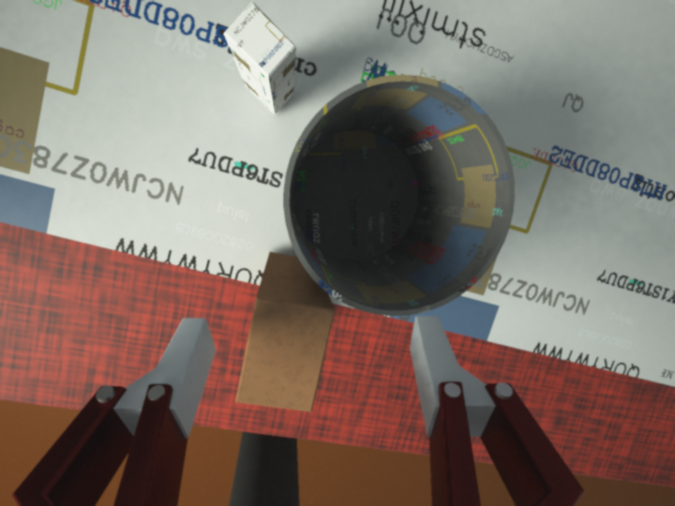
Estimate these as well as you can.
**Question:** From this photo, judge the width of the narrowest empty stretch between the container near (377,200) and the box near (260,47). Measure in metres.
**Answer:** approx. 0.029m

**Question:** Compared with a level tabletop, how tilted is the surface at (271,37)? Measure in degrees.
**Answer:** approx. 0°

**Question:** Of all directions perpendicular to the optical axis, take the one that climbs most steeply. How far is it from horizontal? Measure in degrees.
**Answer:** approx. 12°

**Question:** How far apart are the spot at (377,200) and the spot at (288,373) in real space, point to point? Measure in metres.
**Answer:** approx. 0.151m

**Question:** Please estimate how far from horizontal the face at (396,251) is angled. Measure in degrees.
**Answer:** approx. 87°

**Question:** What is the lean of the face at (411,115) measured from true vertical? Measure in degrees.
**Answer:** approx. 1°

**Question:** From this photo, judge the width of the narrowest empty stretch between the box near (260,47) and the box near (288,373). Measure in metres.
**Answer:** approx. 0.096m

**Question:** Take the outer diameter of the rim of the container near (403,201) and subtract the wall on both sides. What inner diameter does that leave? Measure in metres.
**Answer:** approx. 0.098m

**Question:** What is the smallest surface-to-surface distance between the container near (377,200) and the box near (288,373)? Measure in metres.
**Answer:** approx. 0.004m

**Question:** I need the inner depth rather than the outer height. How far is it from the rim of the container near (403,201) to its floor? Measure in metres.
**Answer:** approx. 0.112m

